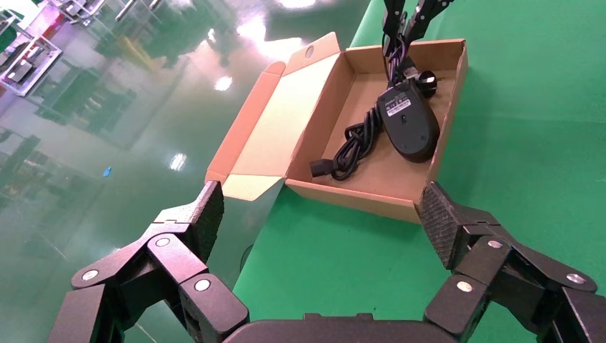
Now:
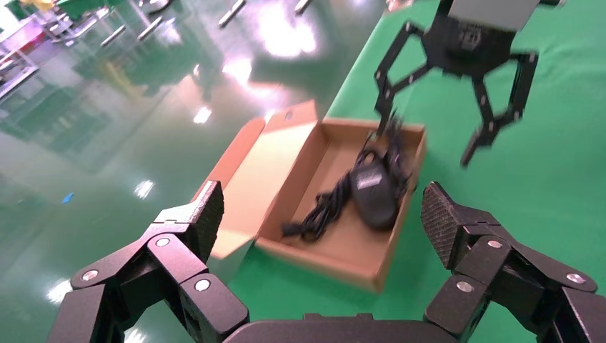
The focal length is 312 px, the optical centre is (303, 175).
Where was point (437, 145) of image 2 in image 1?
[479, 63]
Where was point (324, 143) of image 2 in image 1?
[350, 75]
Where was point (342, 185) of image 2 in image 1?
[372, 118]
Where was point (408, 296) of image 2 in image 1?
hidden
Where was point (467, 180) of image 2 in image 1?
[517, 96]
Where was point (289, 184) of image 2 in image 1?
[315, 121]
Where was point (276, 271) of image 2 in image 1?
[308, 212]
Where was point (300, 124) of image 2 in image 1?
[322, 60]
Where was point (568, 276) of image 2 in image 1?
on the gripper
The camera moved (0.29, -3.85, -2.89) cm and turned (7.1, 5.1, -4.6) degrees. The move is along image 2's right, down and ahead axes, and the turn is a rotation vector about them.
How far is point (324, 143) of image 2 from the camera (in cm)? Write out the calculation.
In image 1: (350, 75)
Lens distortion: small
With the camera's turn undone = (350, 75) rotated by (-7.1, -5.1, 4.6) degrees = (327, 120)
Disparity in y = 120 - 143 = -23 px
Pixels from centre = 120 - 175 = -55 px
Depth = (focal length * move down - pixels from centre * move ahead) / disparity = (312 * (-3.85) - (-55) * (-2.89)) / (-23) = (-1201.2 - 158.95) / (-23) = -1360.15 / (-23) = 59.1 cm
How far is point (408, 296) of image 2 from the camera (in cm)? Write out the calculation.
In image 1: hidden, so can't triangulate
Depth ≈ 38.7 cm
